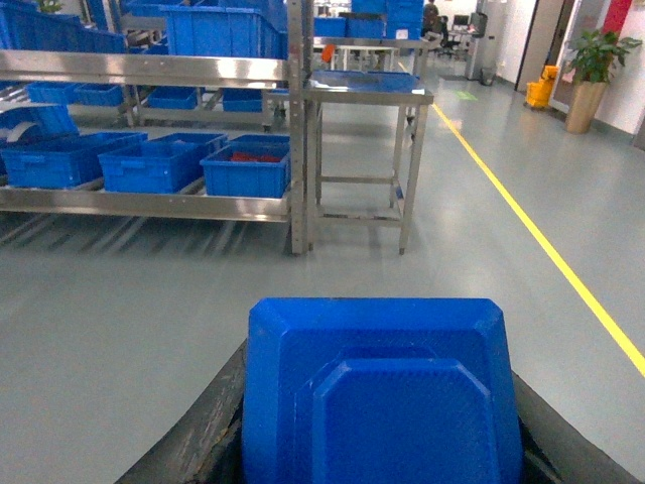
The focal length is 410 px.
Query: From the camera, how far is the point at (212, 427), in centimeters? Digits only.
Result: 6.4
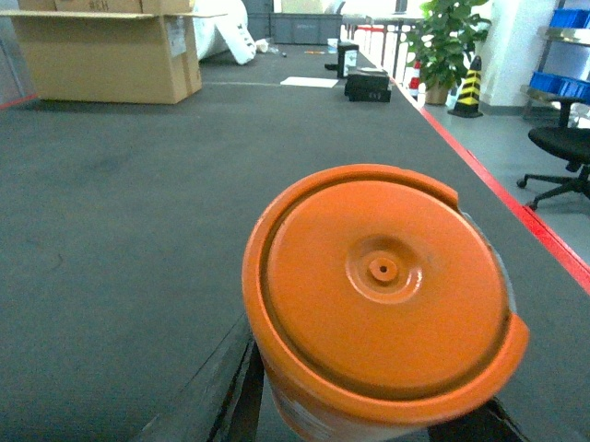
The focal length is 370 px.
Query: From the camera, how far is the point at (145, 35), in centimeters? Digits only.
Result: 105.5
